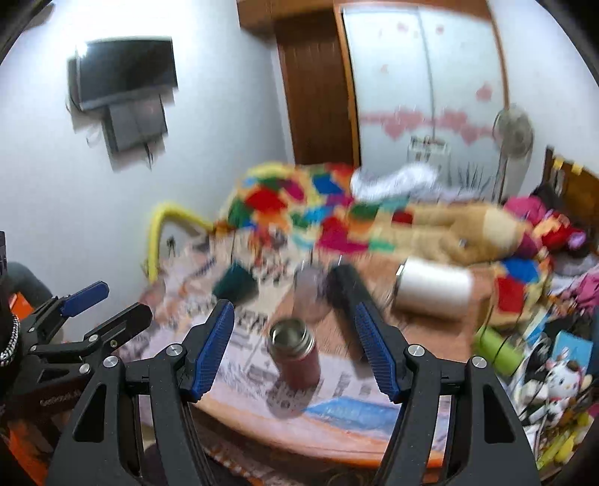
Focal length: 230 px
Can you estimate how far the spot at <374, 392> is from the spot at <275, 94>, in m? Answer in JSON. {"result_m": 3.120}
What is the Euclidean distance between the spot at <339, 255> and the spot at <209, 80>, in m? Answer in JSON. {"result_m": 1.848}
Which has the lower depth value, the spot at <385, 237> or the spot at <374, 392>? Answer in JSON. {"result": "spot at <374, 392>"}
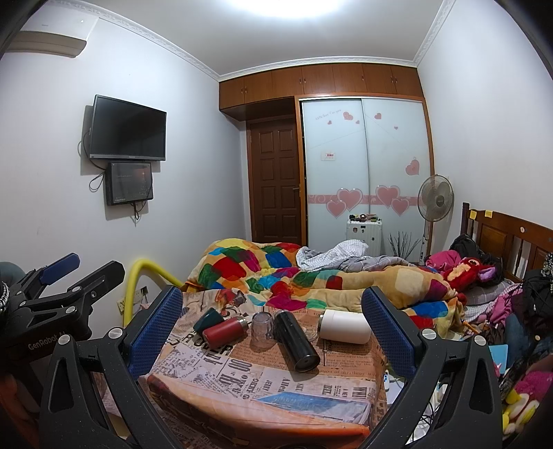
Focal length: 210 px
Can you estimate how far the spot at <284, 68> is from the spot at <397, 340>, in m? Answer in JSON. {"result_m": 2.891}
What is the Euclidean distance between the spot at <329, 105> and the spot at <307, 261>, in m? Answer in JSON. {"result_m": 1.875}
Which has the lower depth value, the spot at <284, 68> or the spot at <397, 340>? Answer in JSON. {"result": "spot at <397, 340>"}
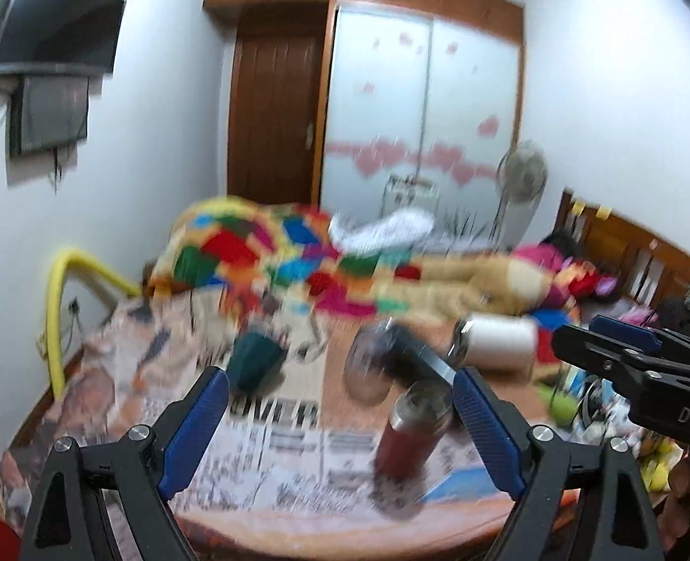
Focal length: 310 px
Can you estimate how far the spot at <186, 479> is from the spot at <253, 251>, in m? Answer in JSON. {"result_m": 0.860}
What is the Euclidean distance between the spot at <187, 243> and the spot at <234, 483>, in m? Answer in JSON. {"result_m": 0.742}
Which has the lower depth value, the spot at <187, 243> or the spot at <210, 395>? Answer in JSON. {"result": "spot at <210, 395>"}
